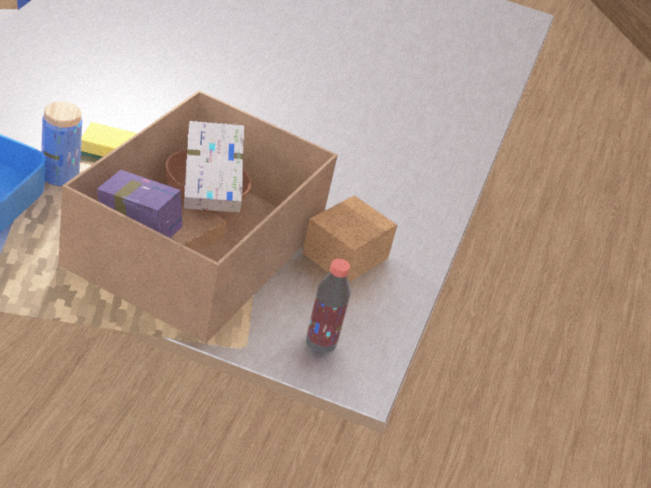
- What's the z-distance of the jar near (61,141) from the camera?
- 207 centimetres
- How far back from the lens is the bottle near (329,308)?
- 186 centimetres
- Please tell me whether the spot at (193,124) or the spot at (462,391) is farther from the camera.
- the spot at (462,391)
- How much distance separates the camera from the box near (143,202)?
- 185 centimetres
